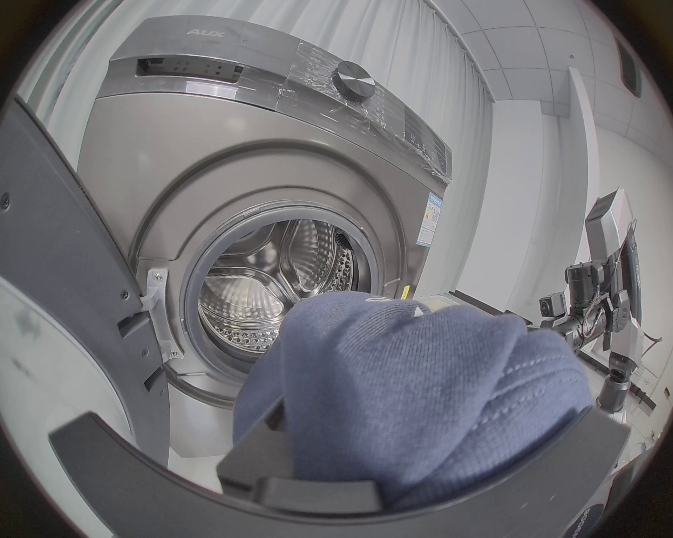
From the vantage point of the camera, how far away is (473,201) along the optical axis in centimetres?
169.9

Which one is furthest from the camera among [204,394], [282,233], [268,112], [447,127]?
[447,127]

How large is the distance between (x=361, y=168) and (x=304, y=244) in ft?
1.212

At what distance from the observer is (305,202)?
0.221 metres

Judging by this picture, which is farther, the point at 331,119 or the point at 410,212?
the point at 410,212

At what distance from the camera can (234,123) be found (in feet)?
0.466

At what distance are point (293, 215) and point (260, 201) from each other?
43mm

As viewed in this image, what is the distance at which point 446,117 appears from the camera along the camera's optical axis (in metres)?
1.047

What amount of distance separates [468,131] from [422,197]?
1.895 meters

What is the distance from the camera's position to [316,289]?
0.648 metres

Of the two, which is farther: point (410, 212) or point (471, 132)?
point (471, 132)

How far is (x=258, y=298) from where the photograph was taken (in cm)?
54.3

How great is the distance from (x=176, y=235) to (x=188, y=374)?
0.217 metres

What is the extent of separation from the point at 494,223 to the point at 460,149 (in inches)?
43.57

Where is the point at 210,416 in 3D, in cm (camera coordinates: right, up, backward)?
(-23.9, -28.4, -24.3)

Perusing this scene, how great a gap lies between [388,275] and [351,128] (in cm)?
27.2

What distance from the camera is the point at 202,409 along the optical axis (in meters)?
0.230

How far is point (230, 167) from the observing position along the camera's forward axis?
0.542ft

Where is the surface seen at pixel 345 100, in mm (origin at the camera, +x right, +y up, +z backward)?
(12, 211, -177)

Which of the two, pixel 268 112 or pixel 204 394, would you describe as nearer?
pixel 268 112

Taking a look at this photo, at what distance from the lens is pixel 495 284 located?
5.920ft

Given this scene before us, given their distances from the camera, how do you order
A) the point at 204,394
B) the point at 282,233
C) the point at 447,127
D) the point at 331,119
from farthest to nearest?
1. the point at 447,127
2. the point at 282,233
3. the point at 204,394
4. the point at 331,119

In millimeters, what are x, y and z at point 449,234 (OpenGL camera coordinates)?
(1125, 340, -1612)
